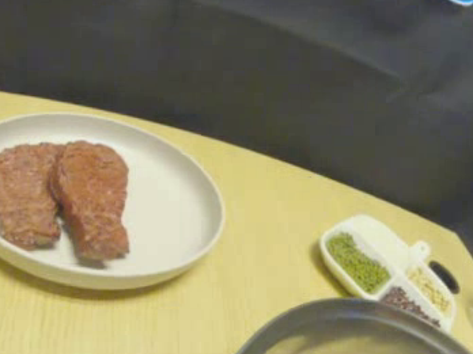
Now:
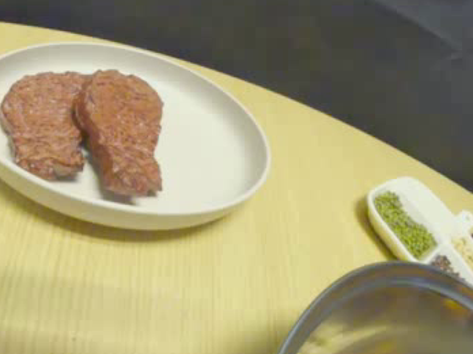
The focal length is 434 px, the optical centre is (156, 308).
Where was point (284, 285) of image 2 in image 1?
[244, 330]
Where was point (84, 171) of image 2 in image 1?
[61, 239]
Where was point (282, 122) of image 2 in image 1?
[237, 175]
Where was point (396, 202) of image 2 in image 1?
[349, 241]
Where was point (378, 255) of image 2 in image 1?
[331, 292]
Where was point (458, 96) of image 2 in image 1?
[409, 130]
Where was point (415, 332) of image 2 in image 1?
out of view
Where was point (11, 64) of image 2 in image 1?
out of view
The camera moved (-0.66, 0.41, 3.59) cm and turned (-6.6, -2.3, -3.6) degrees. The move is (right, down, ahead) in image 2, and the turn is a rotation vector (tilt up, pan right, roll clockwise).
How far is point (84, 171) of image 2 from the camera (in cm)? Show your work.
Match in image 1: (61, 239)
Lens distortion: too large to triangulate
Depth ≈ 25.0 cm
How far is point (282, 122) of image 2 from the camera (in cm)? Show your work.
Match in image 1: (237, 175)
Lens distortion: too large to triangulate
Depth ≈ 39.9 cm
